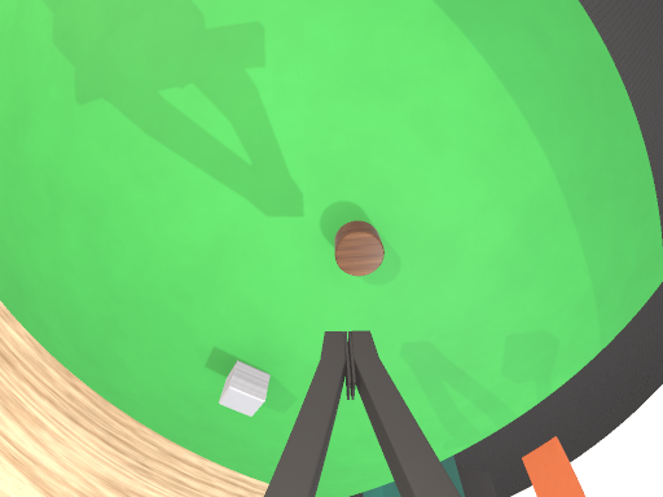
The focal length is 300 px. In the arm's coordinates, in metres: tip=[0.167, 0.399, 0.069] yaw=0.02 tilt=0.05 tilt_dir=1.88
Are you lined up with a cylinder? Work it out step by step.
Cylinder: at (358, 249)
Where the gripper would land: (341, 269)
Error right in the image ≈ 0.010 m
Error up in the image ≈ 0.027 m
Image right, in the arm's axes = (cos(yaw), sin(yaw)) = (cos(0.02), sin(0.02)) = (1.000, 0.020)
Image up, in the arm's axes = (-sin(yaw), cos(yaw)) = (-0.020, 1.000)
Move = error right · image right + error up · image up = 0.010 · (1.000, 0.020) + 0.027 · (-0.020, 1.000) = (0.009, 0.027) m
Goal = tip + move = (0.167, 0.399) + (0.009, 0.027) = (0.176, 0.426) m
Distance to move = √(0.009² + 0.027²) = 0.028 m
Lined up (within 0.02 m)? 0.028 ≥ 0.02, so no
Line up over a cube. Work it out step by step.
Cube: at (245, 388)
Where the gripper would land: (341, 269)
Error right in the image ≈ -0.082 m
Error up in the image ≈ -0.103 m
Image right, in the arm's axes = (cos(yaw), sin(yaw)) = (cos(0.02), sin(0.02)) = (1.000, 0.020)
Image up, in the arm's axes = (-sin(yaw), cos(yaw)) = (-0.020, 1.000)
Move = error right · image right + error up · image up = -0.082 · (1.000, 0.020) + (-0.103) · (-0.020, 1.000) = (-0.080, -0.105) m
Goal = tip + move = (0.167, 0.399) + (-0.080, -0.105) = (0.087, 0.294) m
Distance to move = √((-0.080)² + (-0.105)²) = 0.132 m
Already lined up (within 0.02 m)? 0.132 ≥ 0.02, so no
